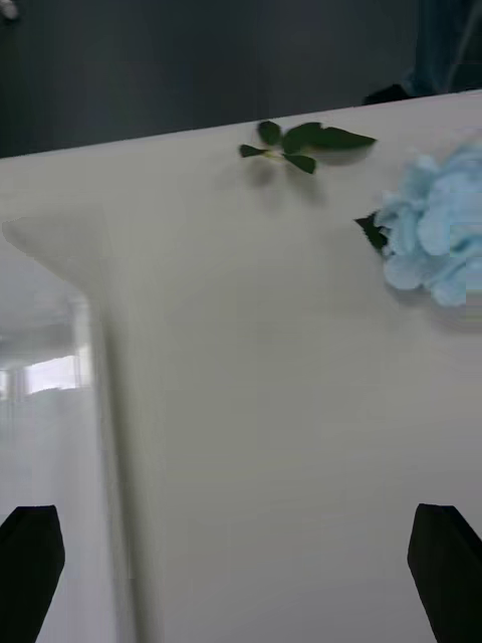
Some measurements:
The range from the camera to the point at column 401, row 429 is 30 cm.
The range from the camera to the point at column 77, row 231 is 37 cm.
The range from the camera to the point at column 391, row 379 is 32 cm.
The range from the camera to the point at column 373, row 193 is 39 cm.
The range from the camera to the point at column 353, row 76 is 148 cm.
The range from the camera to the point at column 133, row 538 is 27 cm.
